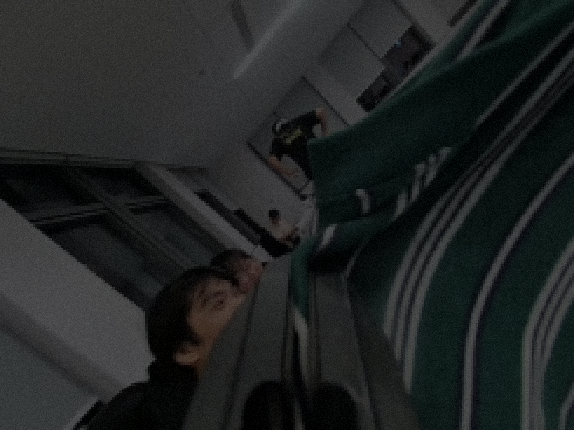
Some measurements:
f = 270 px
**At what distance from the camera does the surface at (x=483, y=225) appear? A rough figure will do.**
10 centimeters.

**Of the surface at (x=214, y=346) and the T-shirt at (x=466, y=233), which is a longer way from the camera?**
The T-shirt at (x=466, y=233).

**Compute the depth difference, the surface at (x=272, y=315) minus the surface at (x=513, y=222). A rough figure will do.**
-3 centimeters.

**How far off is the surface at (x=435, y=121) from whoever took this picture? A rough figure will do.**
8 centimeters.

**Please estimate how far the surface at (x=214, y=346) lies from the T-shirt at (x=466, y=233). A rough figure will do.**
9 centimeters.

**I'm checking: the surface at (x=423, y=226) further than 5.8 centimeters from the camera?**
Yes.

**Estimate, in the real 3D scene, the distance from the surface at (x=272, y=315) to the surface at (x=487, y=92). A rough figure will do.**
9 centimeters.

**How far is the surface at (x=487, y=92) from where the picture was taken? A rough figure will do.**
8 centimeters.

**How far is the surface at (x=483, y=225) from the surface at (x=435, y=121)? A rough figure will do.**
4 centimeters.

